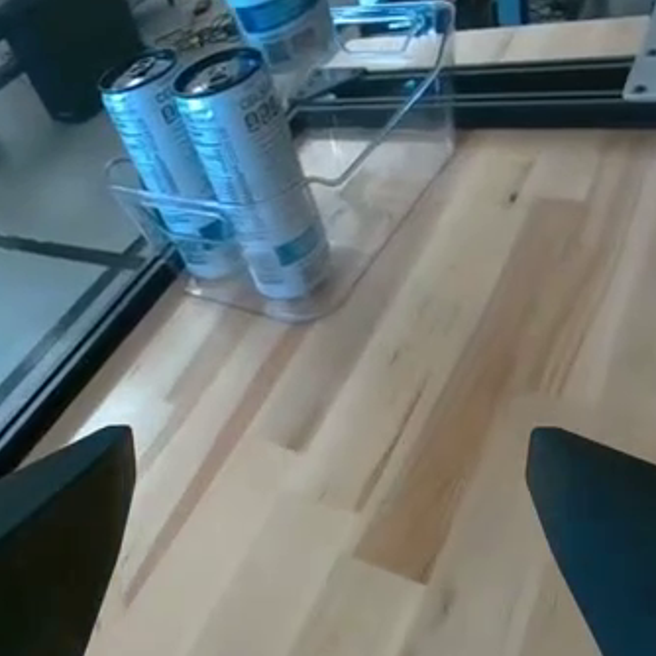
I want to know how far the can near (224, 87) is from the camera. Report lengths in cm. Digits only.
34
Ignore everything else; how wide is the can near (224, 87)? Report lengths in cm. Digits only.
5
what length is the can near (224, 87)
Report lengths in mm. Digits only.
158
